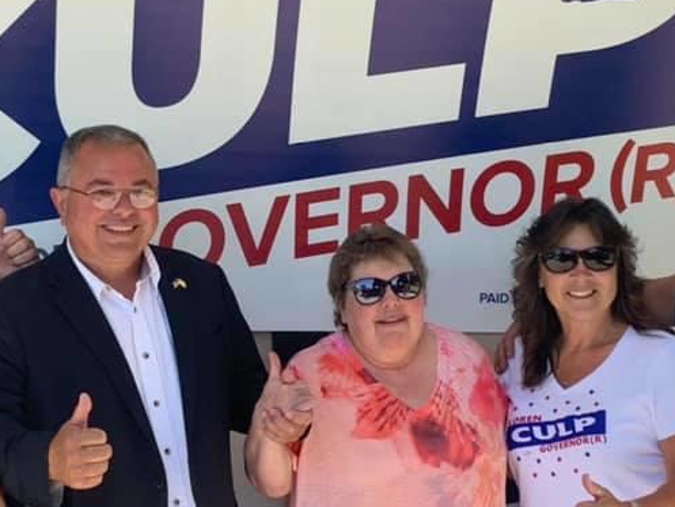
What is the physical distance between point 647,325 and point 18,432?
1.36 m

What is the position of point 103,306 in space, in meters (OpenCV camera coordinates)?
(-0.48, 0.11, 2.03)

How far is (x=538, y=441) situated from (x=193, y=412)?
76 cm

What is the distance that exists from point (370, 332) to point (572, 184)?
0.92 m

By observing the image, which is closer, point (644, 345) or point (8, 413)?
point (8, 413)

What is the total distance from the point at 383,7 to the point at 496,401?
3.43 feet

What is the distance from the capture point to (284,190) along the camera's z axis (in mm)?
2574

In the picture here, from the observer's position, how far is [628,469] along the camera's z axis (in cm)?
216

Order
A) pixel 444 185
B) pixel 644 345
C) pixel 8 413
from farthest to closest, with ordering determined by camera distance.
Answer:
pixel 444 185, pixel 644 345, pixel 8 413

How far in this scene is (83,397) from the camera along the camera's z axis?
1785 mm

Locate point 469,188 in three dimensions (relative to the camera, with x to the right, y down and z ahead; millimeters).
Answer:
(338, -168, 2675)

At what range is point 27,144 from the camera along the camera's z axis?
243 cm

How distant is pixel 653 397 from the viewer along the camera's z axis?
7.14ft

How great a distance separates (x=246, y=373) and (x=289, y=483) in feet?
0.87

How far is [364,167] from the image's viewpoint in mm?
2610

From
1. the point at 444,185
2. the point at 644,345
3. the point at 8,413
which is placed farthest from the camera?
the point at 444,185

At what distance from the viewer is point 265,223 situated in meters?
2.57

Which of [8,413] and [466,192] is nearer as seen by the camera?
[8,413]

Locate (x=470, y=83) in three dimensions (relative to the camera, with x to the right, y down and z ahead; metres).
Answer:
(0.34, -0.44, 2.66)

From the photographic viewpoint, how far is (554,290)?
7.36 ft

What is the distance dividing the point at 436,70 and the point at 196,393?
1.11m

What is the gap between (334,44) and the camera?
102 inches
